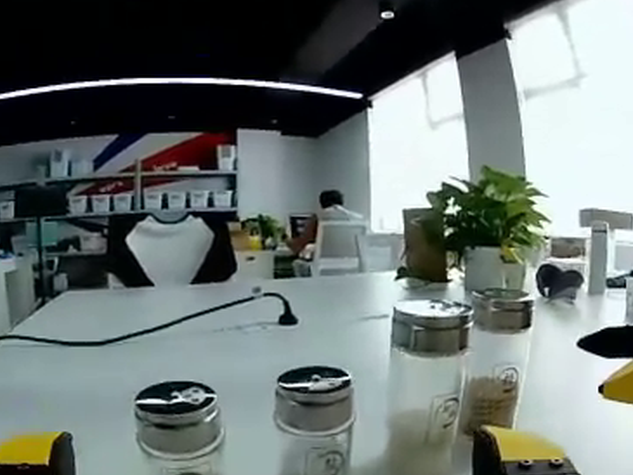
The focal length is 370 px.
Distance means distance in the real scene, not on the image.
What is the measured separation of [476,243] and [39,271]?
4.192m

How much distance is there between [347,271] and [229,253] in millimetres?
1367

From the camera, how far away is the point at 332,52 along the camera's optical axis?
351.3 cm

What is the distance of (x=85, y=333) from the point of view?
1.704ft

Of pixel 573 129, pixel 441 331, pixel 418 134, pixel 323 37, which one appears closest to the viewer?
pixel 441 331

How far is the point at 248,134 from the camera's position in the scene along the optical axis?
526.3cm

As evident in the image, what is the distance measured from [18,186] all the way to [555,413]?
581.4cm

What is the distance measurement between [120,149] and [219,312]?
16.375ft

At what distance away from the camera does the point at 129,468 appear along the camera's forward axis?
199 millimetres

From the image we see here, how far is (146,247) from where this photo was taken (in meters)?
1.163

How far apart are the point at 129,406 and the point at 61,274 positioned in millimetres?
4977

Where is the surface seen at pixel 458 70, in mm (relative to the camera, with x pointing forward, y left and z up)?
(2915, -1321, 1543)

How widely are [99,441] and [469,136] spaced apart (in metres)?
3.261

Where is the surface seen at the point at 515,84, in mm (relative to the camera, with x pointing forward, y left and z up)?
(2377, -1581, 1228)

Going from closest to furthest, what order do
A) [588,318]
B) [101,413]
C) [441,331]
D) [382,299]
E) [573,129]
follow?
[441,331]
[101,413]
[588,318]
[382,299]
[573,129]

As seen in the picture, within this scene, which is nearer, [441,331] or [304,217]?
[441,331]

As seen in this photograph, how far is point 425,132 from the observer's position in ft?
11.616

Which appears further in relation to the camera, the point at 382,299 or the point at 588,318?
the point at 382,299

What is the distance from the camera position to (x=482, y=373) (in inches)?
9.65

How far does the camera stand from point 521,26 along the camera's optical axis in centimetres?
227.1

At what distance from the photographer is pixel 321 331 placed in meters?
0.598

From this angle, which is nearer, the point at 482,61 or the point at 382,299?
the point at 382,299

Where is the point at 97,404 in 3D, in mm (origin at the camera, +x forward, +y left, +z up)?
(290, 218, -165)
